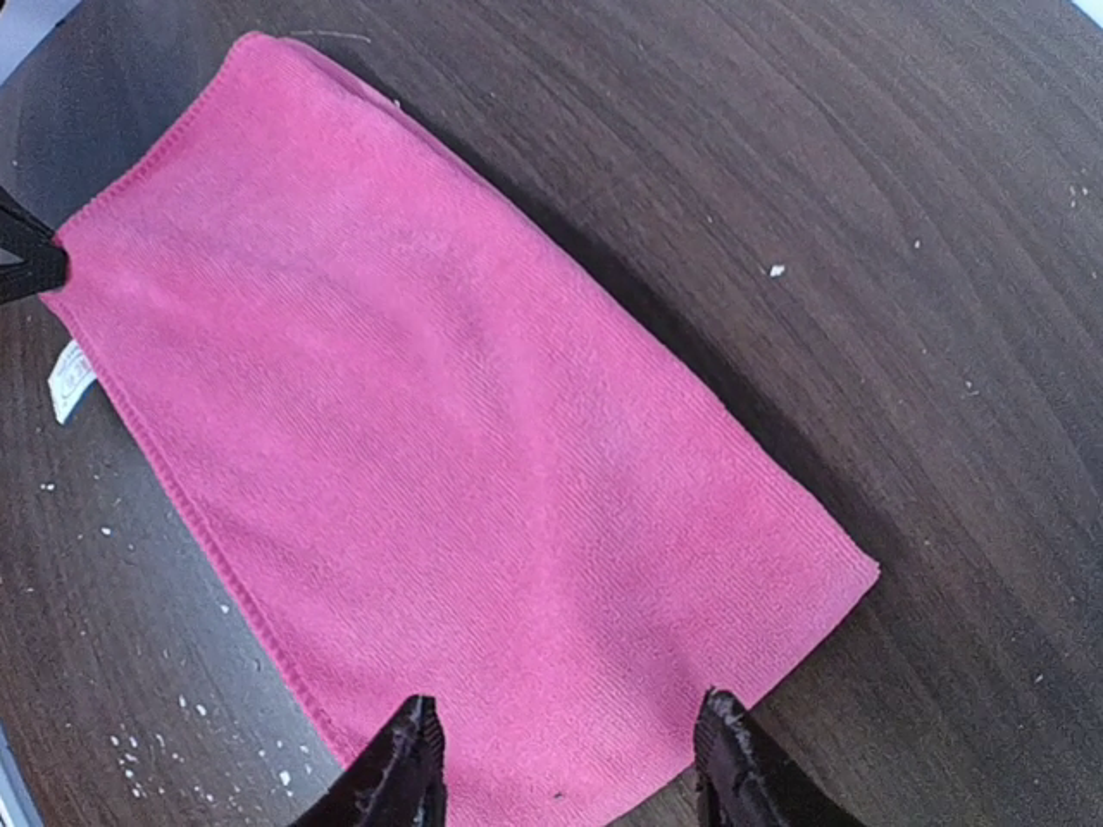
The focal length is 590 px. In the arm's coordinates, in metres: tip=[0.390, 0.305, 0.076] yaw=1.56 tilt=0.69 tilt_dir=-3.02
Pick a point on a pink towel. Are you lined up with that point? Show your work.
Pink towel: pixel (457, 486)
Spot straight below the gripper: (590, 677)
Offset right in the picture ≈ -0.035 m
Offset up in the picture ≈ 0.050 m
Picture right, in the arm's axes = (cos(yaw), sin(yaw)) = (cos(1.56), sin(1.56)) = (0.011, 1.000)
Picture up, in the arm's axes = (-sin(yaw), cos(yaw)) = (-1.000, 0.011)
Move = offset right × picture right + offset up × picture up = -0.035 × (0.011, 1.000) + 0.050 × (-1.000, 0.011) = (-0.050, -0.034) m
Goal = tip + move = (0.390, 0.305) + (-0.050, -0.034) = (0.340, 0.271) m
Distance to move = √((-0.050)² + (-0.034)²) = 0.060 m
Lined up (within 0.02 m)? 0.060 ≥ 0.02, so no
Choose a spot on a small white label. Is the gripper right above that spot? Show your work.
Small white label: pixel (71, 378)
Spot straight below the gripper: (590, 677)
Offset right in the picture ≈ -0.210 m
Offset up in the picture ≈ 0.094 m
Picture right, in the arm's axes = (cos(yaw), sin(yaw)) = (cos(1.56), sin(1.56)) = (0.011, 1.000)
Picture up, in the arm's axes = (-sin(yaw), cos(yaw)) = (-1.000, 0.011)
Move = offset right × picture right + offset up × picture up = -0.210 × (0.011, 1.000) + 0.094 × (-1.000, 0.011) = (-0.096, -0.209) m
Goal = tip + move = (0.390, 0.305) + (-0.096, -0.209) = (0.294, 0.096) m
Distance to move = √((-0.096)² + (-0.209)²) = 0.230 m
Lined up (within 0.02 m)? 0.230 ≥ 0.02, so no
